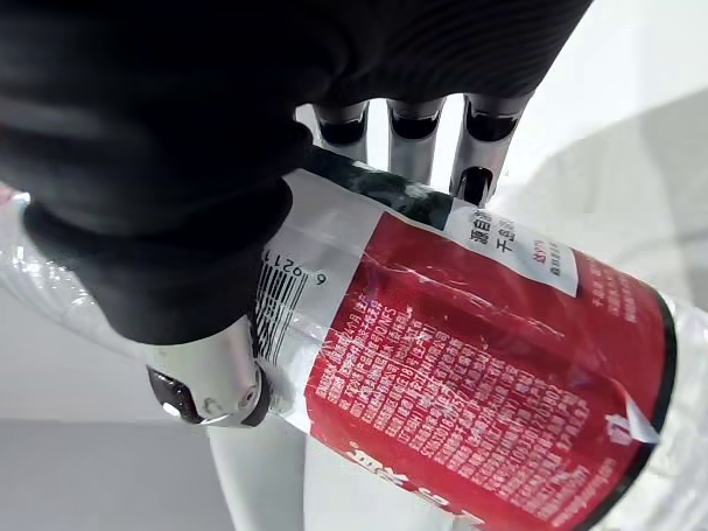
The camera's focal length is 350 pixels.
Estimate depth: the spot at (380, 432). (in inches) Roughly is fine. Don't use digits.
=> Three inches
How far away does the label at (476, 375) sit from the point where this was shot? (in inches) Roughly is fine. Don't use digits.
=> Three inches
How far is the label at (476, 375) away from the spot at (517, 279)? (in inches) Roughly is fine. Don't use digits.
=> One inch
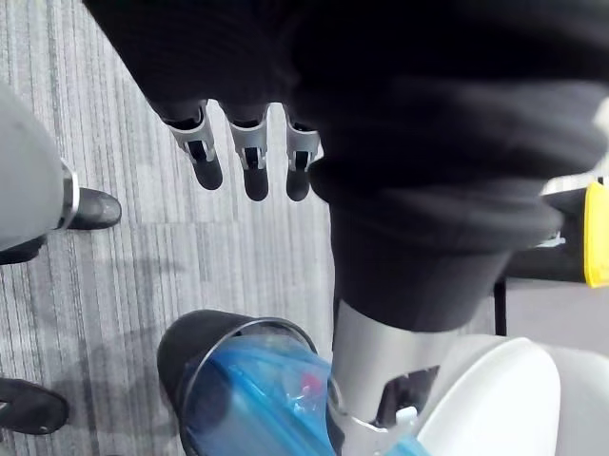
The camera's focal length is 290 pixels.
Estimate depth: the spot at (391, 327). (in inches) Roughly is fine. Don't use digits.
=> Three inches
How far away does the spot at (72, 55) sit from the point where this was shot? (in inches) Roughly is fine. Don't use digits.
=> Eighteen inches
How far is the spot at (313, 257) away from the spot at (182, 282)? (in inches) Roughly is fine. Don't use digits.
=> Twelve inches
